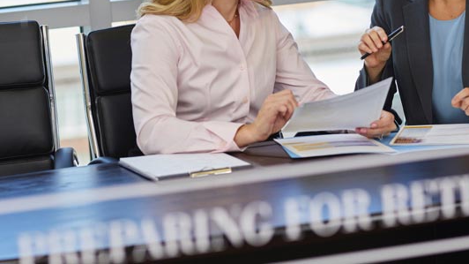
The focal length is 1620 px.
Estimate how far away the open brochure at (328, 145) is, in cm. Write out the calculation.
Edge pixels: (276, 141), (395, 150)
Physical size ≈ 27.4 cm
Apparent size = √((395 − 276)² + (150 − 141)²) = 119 px
Distance from the camera = focal length × physical size / apparent size = 1620 × 27.4 / 119 = 373.0 cm
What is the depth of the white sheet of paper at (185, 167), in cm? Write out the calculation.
Edge pixels: (118, 162), (251, 166)
Physical size ≈ 28.6 cm
Apparent size = √((251 − 118)² + (166 − 162)²) = 133 px
Distance from the camera = focal length × physical size / apparent size = 1620 × 28.6 / 133 = 348.4 cm
